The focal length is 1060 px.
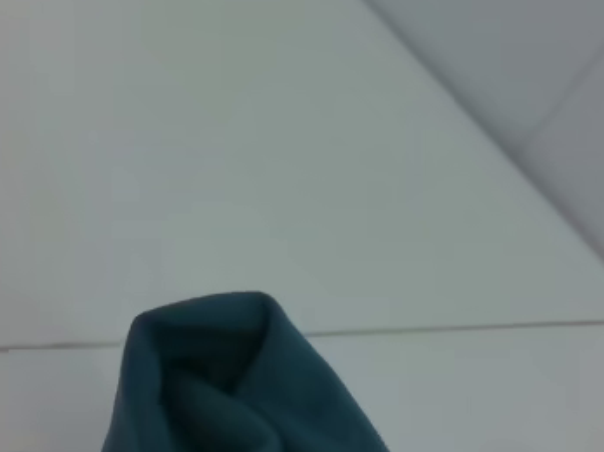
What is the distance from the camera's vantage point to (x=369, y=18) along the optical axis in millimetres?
1073

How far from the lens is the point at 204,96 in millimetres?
729

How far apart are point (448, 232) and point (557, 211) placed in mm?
203

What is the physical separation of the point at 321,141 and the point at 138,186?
221mm

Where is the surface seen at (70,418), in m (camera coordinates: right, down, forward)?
(-0.096, 0.080, 0.434)

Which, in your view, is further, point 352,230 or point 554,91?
point 554,91

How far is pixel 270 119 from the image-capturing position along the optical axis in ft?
2.502

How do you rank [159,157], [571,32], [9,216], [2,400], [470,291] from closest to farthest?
[2,400]
[9,216]
[159,157]
[470,291]
[571,32]

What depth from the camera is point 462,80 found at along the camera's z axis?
3.349 ft

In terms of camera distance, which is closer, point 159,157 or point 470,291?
point 159,157

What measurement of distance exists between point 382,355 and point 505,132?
43.7 cm

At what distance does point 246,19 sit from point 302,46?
5.5cm

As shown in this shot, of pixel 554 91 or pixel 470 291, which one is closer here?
pixel 470 291

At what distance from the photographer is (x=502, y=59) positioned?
99.3 cm

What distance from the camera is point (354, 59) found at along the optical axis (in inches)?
37.68

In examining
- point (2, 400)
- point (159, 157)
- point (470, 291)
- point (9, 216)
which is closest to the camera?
point (2, 400)

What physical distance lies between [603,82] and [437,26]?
0.183 metres

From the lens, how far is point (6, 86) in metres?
0.599

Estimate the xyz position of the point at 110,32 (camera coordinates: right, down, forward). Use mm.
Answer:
(-132, -135, 725)

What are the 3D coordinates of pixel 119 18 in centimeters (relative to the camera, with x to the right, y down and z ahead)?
(-13.0, -14.9, 74.9)

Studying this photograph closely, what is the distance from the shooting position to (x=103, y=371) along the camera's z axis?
1.528 ft

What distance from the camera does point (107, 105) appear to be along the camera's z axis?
647 mm

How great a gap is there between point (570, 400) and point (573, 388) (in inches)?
0.70
